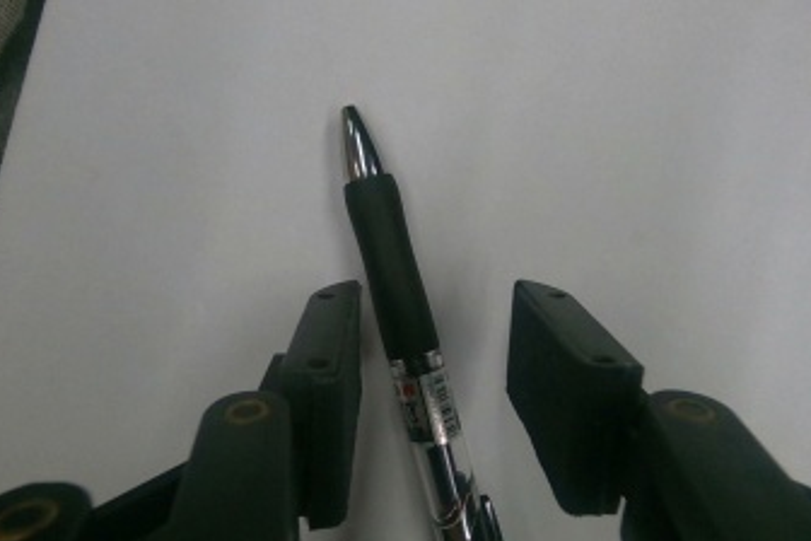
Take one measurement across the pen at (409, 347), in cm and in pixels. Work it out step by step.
Real size ≈ 1.1 cm
Opposite edges: (386, 354), (437, 339)
Size in pixels = √((437 - 386)² + (354 - 339)²) = 53 px
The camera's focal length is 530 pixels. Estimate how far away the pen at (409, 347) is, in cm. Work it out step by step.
Depth = focal length · real size / size in pixels = 530 · 1.1 / 53 = 11.0 cm
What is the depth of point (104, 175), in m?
0.113
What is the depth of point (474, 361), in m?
0.121
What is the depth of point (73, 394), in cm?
11.3
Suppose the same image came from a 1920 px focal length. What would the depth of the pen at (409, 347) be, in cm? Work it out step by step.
Depth = focal length · real size / size in pixels = 1920 · 1.1 / 53 = 39.8 cm
